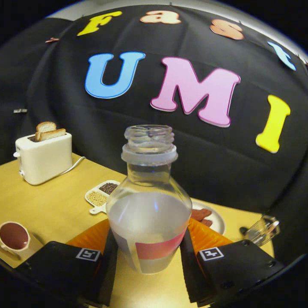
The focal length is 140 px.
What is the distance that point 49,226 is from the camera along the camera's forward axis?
0.23 meters

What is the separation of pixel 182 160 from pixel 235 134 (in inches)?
10.52

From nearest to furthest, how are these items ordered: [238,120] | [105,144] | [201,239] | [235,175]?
[201,239] < [238,120] < [235,175] < [105,144]

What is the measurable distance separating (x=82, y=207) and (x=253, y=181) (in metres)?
0.72

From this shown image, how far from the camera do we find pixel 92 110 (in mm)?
624

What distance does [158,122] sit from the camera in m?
0.58

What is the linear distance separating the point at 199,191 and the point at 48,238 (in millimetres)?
627

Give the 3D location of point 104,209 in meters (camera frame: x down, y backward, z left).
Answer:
(0.168, -0.330, 0.131)

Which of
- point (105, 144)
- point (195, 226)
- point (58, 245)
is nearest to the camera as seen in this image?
point (58, 245)

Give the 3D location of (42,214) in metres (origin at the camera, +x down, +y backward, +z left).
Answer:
(0.183, -0.254, 0.304)

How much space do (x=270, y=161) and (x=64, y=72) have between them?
4.187ft

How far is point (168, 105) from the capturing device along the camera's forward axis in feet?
1.79

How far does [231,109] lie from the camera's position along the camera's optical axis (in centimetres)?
49.5

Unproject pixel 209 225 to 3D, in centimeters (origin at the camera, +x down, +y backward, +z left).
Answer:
(22.6, -32.2, -15.7)

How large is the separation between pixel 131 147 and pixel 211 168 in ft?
1.86

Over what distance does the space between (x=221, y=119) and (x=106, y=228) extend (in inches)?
22.57

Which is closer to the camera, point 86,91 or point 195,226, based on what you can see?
point 195,226

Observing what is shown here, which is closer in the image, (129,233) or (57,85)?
(129,233)

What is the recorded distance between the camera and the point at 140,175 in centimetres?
8.5

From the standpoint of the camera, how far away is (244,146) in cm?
51.9

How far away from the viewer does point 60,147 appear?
427 mm

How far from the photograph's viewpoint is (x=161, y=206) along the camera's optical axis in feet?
0.27

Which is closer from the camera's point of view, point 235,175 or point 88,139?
point 235,175
